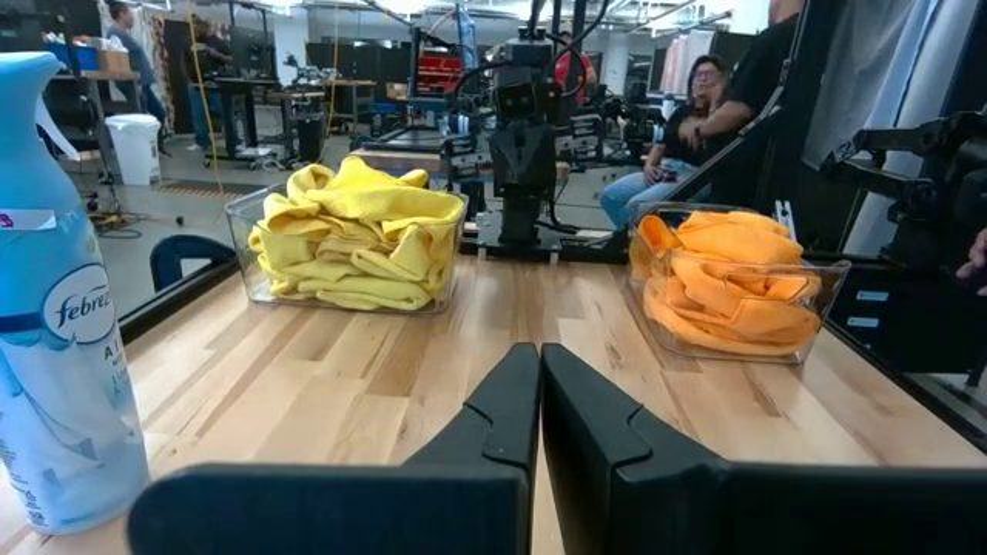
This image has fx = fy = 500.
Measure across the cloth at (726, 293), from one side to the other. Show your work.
Real size ≈ 14.8 cm
Edge pixels: (726, 213), (726, 350)
Size in pixels = 350 - 213 = 137 px
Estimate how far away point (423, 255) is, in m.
0.545
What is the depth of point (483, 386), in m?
0.082
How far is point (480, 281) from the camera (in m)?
0.665
